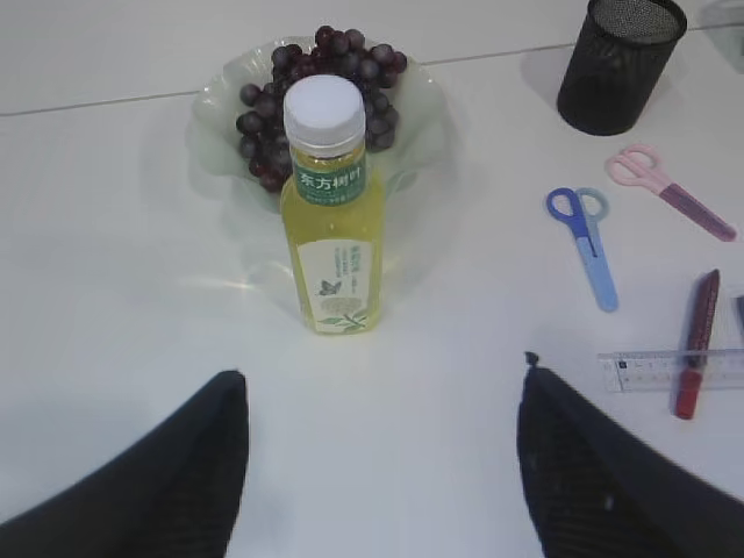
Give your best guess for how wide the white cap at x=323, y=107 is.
3.9 centimeters.
